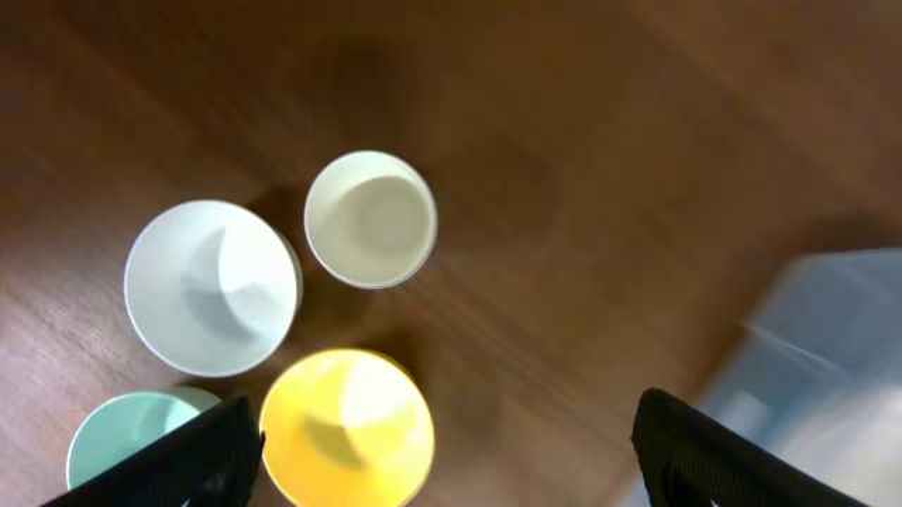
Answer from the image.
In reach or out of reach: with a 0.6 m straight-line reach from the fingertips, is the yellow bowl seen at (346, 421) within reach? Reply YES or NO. YES
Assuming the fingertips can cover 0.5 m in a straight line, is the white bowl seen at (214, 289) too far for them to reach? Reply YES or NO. NO
